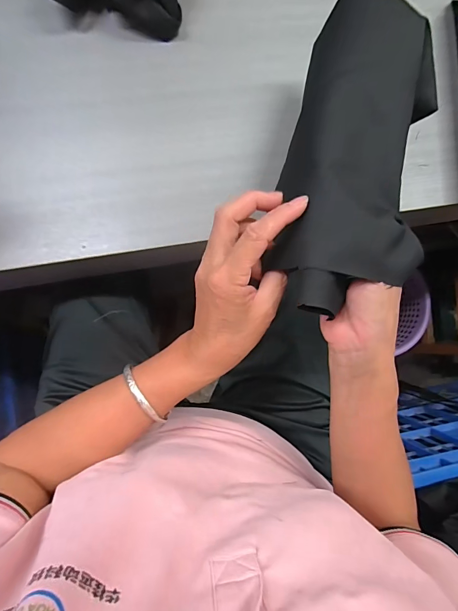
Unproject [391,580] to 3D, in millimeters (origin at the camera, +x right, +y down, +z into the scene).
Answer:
(99, 168, 217)

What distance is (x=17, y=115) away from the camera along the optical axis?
40.8cm

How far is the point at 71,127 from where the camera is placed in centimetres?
41.5

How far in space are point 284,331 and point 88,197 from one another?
0.29 meters

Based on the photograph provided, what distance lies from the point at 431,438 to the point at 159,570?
2.411 feet

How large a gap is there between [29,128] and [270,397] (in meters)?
0.44

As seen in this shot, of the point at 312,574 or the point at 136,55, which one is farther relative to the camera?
the point at 136,55

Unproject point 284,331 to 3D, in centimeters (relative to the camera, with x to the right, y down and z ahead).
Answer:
(7.6, 3.5, 49.7)

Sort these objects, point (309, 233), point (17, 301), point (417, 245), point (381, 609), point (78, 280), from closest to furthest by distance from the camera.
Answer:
point (381, 609), point (309, 233), point (417, 245), point (78, 280), point (17, 301)

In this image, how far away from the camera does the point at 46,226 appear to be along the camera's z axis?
0.41 metres

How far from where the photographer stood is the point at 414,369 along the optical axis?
124.1 cm

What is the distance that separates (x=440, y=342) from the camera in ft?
3.79

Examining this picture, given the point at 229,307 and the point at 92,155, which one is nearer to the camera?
the point at 229,307

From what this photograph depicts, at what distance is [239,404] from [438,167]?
0.42 metres

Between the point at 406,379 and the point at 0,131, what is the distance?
1307 millimetres

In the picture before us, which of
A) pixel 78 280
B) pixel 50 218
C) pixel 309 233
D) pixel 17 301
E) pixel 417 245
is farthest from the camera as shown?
pixel 17 301

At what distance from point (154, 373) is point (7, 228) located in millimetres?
239

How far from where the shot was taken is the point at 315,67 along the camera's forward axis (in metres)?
0.34

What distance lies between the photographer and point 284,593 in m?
0.20

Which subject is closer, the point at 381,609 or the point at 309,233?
the point at 381,609

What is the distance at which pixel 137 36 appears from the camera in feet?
1.41

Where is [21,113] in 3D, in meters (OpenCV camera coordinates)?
(-0.227, -0.211, 0.409)

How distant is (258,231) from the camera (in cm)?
26.2
